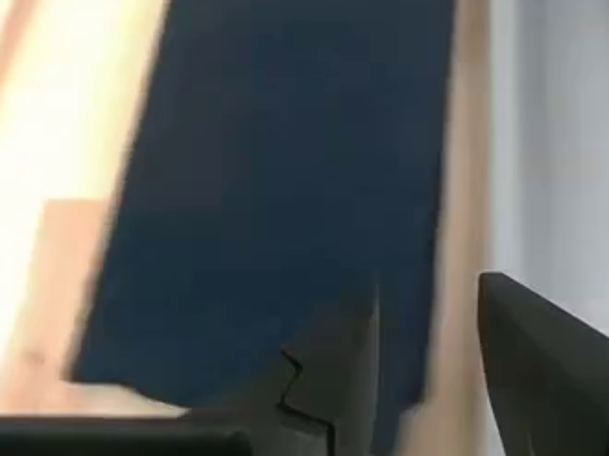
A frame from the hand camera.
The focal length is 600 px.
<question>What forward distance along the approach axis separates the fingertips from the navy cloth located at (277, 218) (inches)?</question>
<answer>Estimated 3.8 in.</answer>
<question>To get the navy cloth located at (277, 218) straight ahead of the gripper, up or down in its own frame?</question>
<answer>You'd move down.</answer>
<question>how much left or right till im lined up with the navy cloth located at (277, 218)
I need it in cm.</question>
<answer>Just about 4.4 cm to the left.</answer>
